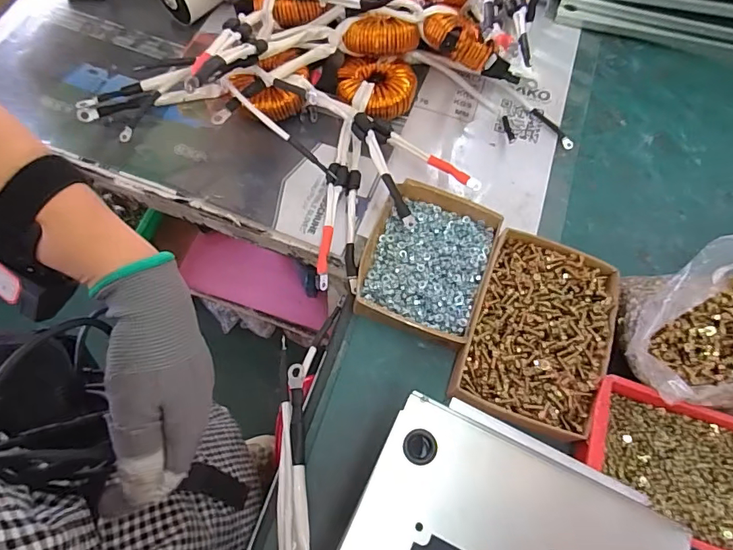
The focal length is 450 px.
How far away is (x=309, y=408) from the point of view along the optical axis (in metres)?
0.502

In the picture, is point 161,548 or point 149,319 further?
point 161,548

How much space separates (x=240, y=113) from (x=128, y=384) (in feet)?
1.584

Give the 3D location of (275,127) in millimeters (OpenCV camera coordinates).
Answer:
(-109, -175, 542)

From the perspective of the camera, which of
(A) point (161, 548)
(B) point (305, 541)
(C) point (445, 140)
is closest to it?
(A) point (161, 548)

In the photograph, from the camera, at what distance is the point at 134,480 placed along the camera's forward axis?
0.256m

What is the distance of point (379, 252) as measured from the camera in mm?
562

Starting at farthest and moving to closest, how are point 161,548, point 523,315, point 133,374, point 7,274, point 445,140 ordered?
point 445,140
point 523,315
point 161,548
point 7,274
point 133,374

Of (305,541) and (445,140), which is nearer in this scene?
(305,541)

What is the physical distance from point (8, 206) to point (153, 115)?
445 millimetres

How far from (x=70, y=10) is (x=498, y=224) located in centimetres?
73.8

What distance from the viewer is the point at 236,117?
2.095ft

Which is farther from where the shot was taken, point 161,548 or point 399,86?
point 399,86

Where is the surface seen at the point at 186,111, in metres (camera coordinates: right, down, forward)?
(-0.259, -0.236, 0.652)

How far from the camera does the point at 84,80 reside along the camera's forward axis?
667mm

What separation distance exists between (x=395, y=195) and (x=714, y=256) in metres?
0.326

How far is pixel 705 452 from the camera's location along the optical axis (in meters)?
0.466

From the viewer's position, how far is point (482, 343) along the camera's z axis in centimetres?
49.2

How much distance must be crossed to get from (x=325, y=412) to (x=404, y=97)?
0.430 metres

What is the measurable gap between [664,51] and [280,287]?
793mm

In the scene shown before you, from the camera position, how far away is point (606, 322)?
0.509 metres

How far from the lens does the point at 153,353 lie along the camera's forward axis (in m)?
0.259

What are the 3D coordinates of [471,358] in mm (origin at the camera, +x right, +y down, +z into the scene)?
(113, 90, 489)
